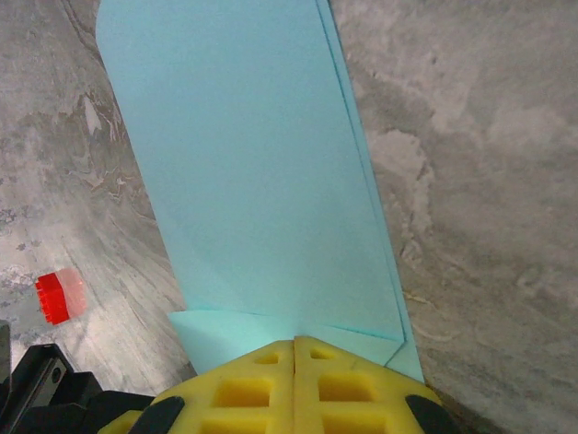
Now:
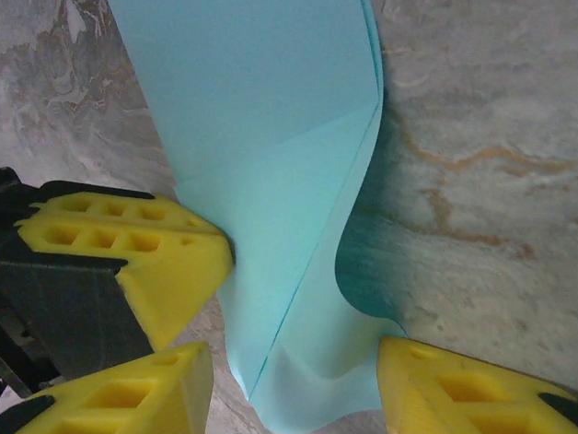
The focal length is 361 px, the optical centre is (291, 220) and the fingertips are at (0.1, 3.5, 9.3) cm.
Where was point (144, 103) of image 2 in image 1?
[153, 217]
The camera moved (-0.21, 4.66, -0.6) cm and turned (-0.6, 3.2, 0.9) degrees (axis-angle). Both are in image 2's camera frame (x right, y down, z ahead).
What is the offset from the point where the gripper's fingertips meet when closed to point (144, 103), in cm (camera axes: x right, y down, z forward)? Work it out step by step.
Same point in image 1: (153, 217)
Lens distortion: small
Without the rotation = (153, 217) rotated by (0.6, -3.2, -0.9) degrees = (129, 215)
Parallax in y = 215 - 103 = 112 px
Pixels from centre = 215 - 220 = -5 px
Depth = (focal length · move down - pixels from centre · move ahead) / parallax = (361 · 4.66 - (-5) · (-0.6)) / 112 = (1682.26 - 3) / 112 = 1679.26 / 112 = 15.0 cm
Right of the camera = (x - centre x) · depth / focal length = (144 - 291) · 15.0 / 361 = -6.1 cm
Down from the camera = (y - centre y) · depth / focal length = (103 - 220) · 15.0 / 361 = -4.9 cm
From the fingertips = (right, down, depth) - fingertips = (-6.1, -4.9, 15.0) - (0.1, 3.5, 9.3) = (-6.2, -8.4, 5.7) cm
Would closing now pinch that exact spot? no
